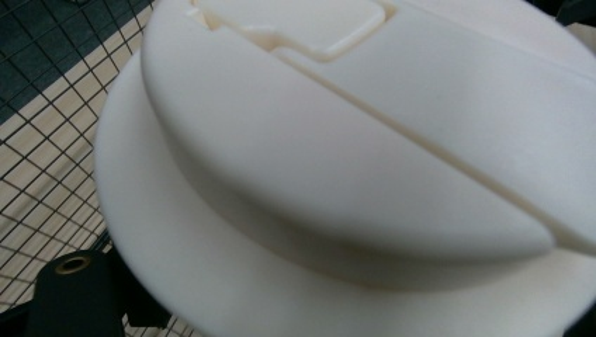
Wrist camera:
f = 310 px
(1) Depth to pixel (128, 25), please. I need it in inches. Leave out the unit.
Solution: 13.5
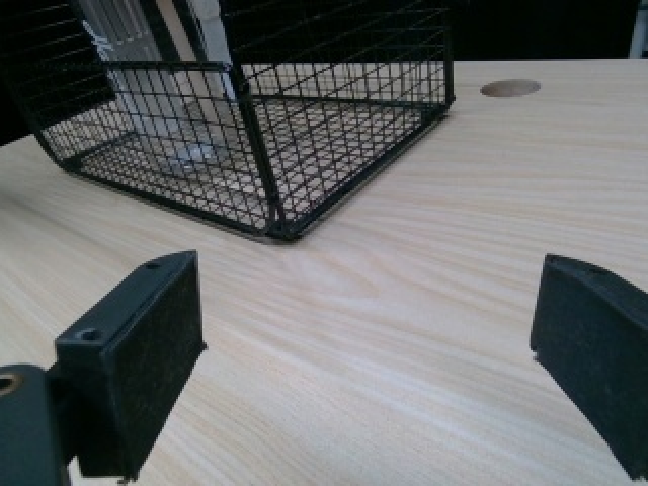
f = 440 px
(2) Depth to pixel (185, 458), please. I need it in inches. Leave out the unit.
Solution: 6.1
